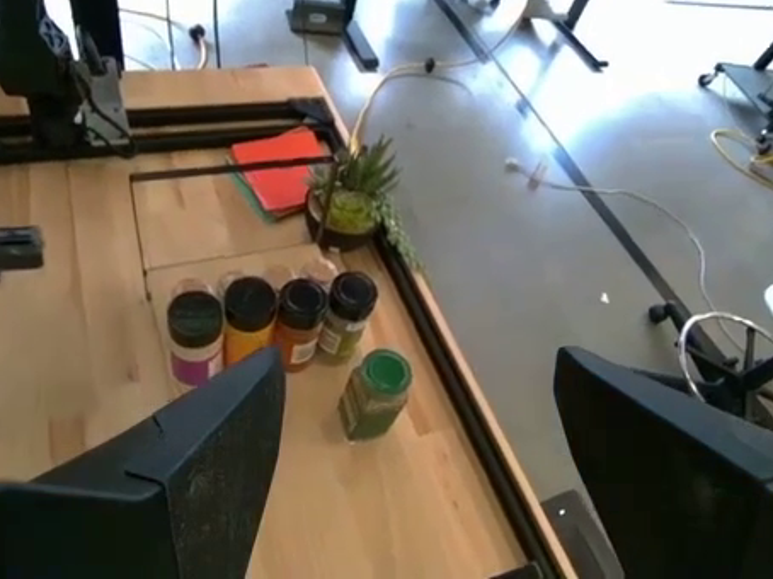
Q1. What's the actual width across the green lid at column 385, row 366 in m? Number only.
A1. 0.040

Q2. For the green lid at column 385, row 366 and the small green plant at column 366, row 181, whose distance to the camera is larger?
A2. small green plant

